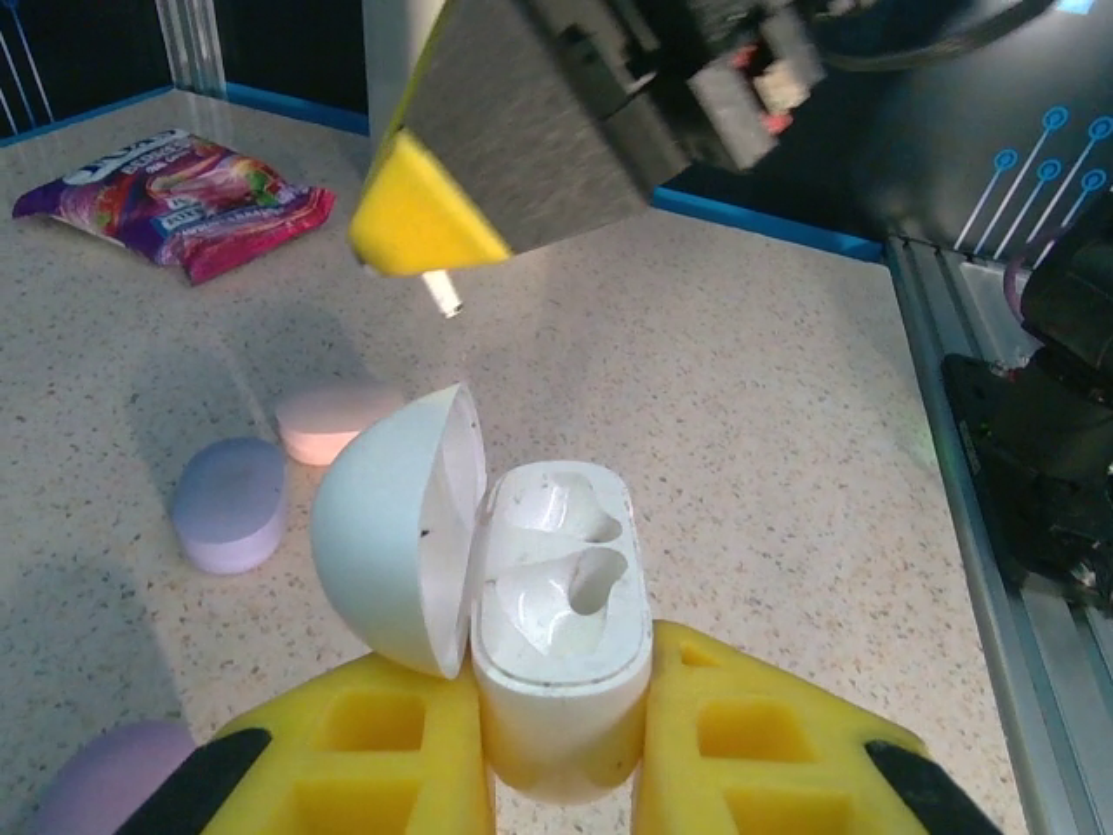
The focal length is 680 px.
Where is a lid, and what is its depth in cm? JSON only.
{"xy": [395, 508], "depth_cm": 6.6}
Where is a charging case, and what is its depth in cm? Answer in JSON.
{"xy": [430, 564], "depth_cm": 6.6}
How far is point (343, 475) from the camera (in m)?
0.071
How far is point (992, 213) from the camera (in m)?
0.600
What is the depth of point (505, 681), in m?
0.067
